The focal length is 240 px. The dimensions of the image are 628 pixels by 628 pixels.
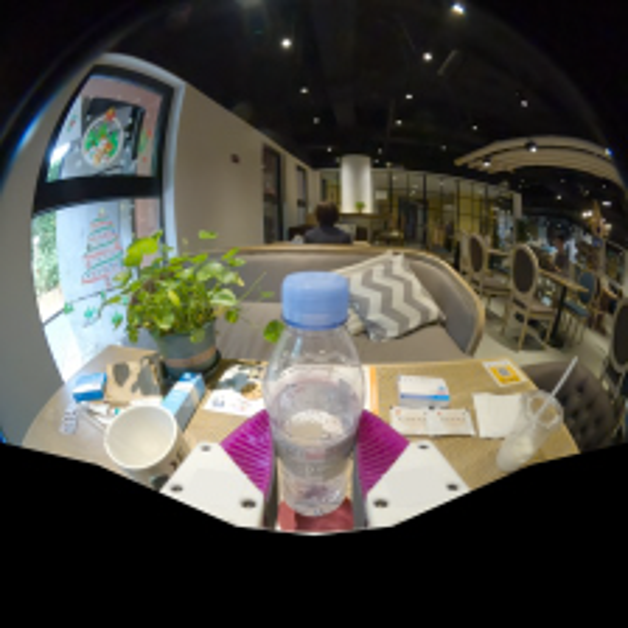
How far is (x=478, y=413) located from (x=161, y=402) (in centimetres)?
57.3

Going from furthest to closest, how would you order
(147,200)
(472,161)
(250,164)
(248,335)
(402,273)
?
(472,161) → (250,164) → (147,200) → (402,273) → (248,335)

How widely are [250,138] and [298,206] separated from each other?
2577mm

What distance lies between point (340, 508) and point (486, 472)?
0.698ft

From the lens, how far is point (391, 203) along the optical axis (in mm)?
5393

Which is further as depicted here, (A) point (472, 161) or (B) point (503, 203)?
(B) point (503, 203)

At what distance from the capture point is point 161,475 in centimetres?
13.9

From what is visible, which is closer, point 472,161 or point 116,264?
point 116,264

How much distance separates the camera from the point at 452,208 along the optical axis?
507.4cm

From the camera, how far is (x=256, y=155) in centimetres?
282.6

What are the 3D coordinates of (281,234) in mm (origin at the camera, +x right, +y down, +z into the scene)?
(-628, -1459, 4366)

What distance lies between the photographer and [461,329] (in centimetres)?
96.6

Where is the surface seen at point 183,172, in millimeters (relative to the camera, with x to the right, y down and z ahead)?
(-1030, -1095, 1466)

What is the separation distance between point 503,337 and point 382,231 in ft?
12.509

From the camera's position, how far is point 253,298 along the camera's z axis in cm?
142.7

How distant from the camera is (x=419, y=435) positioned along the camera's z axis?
0.313 metres

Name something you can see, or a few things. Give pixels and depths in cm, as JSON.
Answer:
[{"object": "table", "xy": [458, 455], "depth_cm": 26.3}]

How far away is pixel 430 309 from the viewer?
42.96 inches
